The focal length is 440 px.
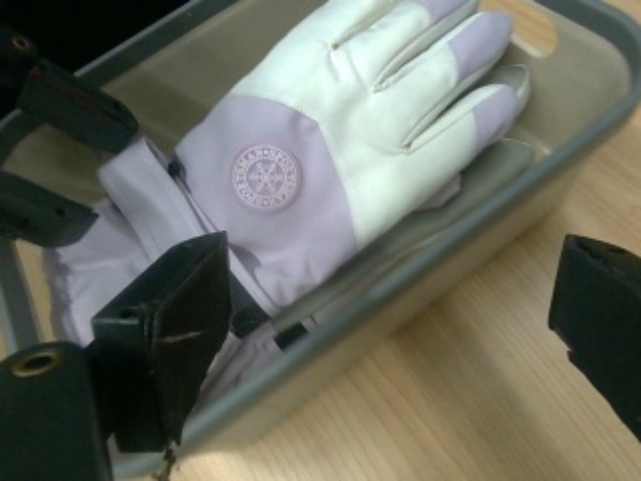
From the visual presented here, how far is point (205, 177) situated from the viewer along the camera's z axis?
19.4 cm

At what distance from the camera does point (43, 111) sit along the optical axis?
7.08 inches

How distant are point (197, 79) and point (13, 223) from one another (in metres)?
0.142

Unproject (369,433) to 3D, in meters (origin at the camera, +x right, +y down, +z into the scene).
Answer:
(0.023, 0.092, 0.205)

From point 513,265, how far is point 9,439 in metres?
0.218

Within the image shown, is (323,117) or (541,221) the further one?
(541,221)

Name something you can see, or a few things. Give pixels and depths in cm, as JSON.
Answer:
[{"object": "bin wall", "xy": [485, 229], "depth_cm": 15.3}, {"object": "table", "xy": [485, 401], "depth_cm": 19.8}]

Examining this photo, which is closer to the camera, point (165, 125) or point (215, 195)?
point (215, 195)

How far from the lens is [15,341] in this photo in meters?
0.160

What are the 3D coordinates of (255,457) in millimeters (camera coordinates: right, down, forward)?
(-31, 105, 212)

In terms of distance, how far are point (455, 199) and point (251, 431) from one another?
14.4cm

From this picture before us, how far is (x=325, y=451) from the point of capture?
0.676 ft

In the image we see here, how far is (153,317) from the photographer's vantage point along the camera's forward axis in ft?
0.220

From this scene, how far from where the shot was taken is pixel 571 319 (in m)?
0.087

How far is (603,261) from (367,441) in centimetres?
15.8

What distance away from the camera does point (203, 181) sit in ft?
0.637

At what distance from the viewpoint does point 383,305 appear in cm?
14.6

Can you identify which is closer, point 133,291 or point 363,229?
point 133,291
